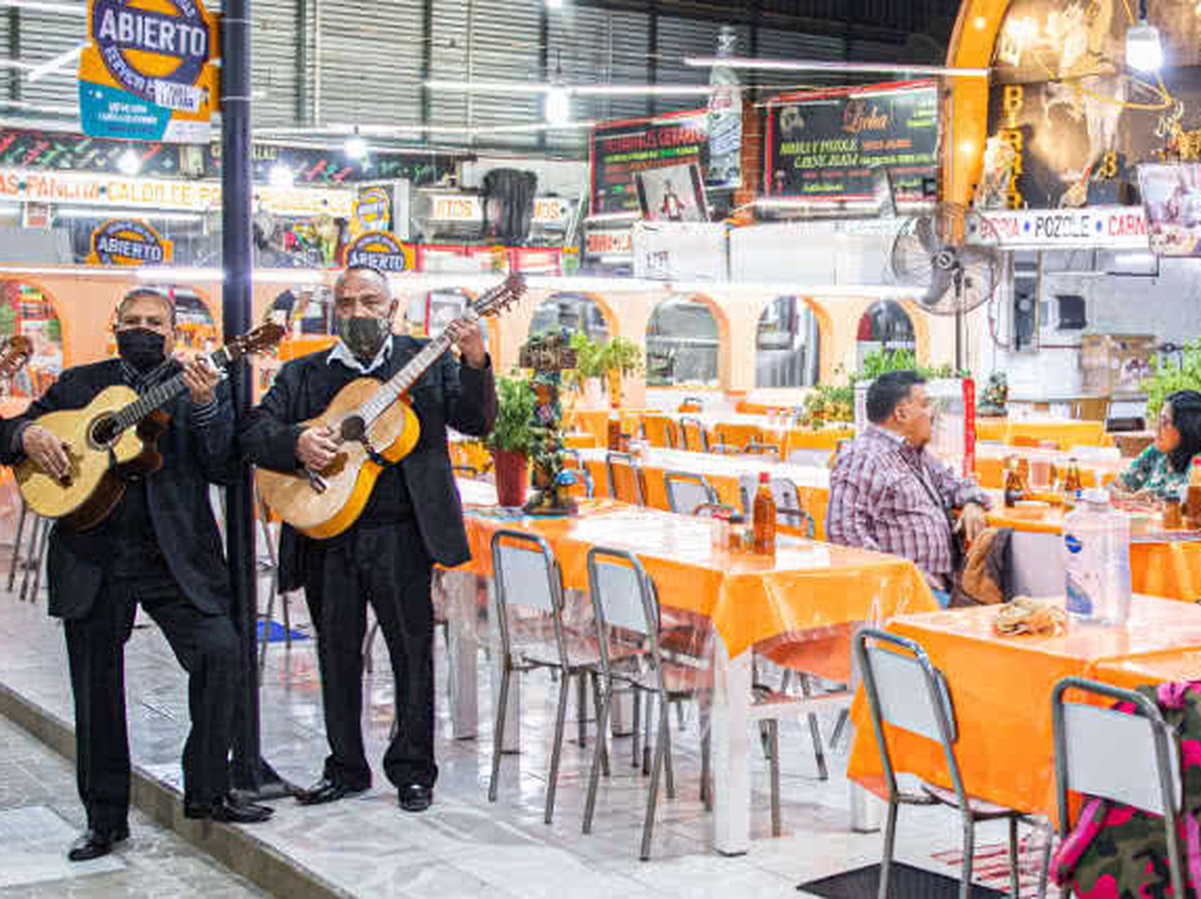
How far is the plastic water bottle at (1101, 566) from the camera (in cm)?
447.3
